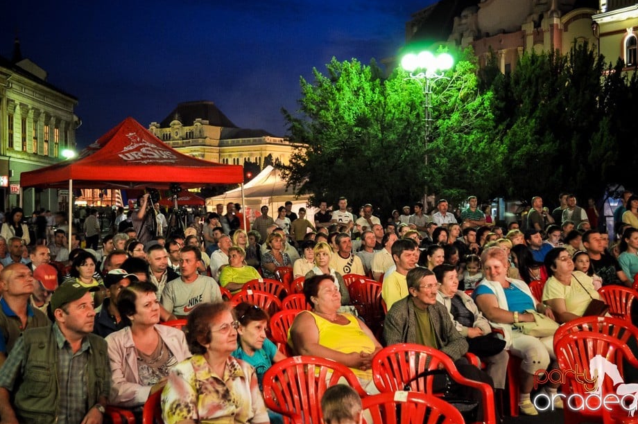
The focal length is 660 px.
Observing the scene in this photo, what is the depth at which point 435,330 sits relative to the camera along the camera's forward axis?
17.9 ft

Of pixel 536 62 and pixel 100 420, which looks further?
pixel 536 62

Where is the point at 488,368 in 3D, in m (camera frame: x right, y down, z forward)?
(1.47, 1.36, 5.75)

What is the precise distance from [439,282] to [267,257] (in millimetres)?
4730

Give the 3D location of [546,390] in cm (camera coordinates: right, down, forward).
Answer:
(209, 164, 610)

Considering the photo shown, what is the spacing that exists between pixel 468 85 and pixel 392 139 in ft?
22.6

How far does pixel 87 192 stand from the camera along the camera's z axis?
6124 centimetres

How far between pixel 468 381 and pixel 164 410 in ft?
6.88

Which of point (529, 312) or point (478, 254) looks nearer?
point (529, 312)

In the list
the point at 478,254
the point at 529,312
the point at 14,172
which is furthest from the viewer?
the point at 14,172

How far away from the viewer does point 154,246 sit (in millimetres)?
7584

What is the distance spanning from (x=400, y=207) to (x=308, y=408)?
17244mm

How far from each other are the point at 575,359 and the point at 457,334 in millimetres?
954

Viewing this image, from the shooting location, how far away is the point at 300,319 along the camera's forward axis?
5.25m

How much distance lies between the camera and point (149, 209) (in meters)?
12.8

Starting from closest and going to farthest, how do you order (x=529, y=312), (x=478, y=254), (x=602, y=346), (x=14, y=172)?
(x=602, y=346) < (x=529, y=312) < (x=478, y=254) < (x=14, y=172)

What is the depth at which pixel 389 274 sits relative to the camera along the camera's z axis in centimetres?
717

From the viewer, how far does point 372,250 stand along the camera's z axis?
11015 millimetres

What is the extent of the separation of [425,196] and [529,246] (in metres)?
8.66

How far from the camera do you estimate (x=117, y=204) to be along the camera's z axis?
3207 cm

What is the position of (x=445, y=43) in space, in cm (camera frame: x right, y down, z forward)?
(826, -1097, 4314)

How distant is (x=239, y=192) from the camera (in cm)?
3136
